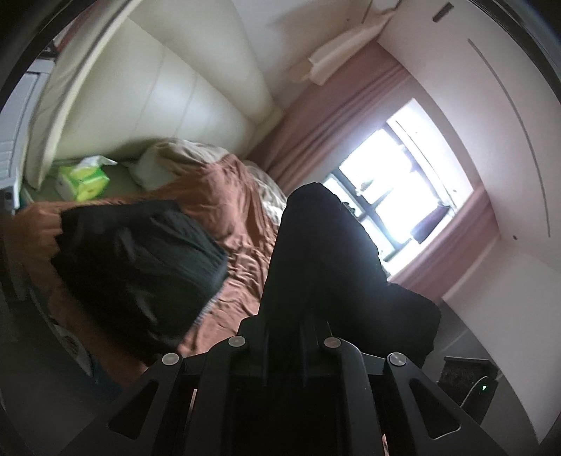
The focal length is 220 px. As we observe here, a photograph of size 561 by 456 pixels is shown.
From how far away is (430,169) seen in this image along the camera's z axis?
2.051 meters

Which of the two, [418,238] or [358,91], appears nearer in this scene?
[358,91]

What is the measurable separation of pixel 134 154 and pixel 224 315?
569 mm

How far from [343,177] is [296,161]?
107.8cm

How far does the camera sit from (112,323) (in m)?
0.200

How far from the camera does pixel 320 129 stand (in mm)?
1519

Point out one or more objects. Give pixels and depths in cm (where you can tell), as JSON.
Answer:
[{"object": "green tissue pack", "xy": [82, 179]}, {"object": "cream headboard", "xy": [157, 98], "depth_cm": 43.5}]

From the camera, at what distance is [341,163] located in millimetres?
1703

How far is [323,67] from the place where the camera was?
1.072 meters

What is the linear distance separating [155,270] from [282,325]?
0.219m

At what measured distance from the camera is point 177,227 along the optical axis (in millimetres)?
342

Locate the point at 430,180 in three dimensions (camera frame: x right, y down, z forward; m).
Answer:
(1.907, -0.808, 2.207)

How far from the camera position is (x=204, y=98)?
661 mm

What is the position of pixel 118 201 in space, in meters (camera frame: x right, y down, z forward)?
(-0.406, -0.105, 0.416)

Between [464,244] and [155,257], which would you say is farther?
[464,244]

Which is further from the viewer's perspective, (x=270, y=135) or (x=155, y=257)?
(x=270, y=135)

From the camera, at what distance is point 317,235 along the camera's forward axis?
115 mm

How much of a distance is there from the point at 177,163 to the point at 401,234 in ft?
9.345
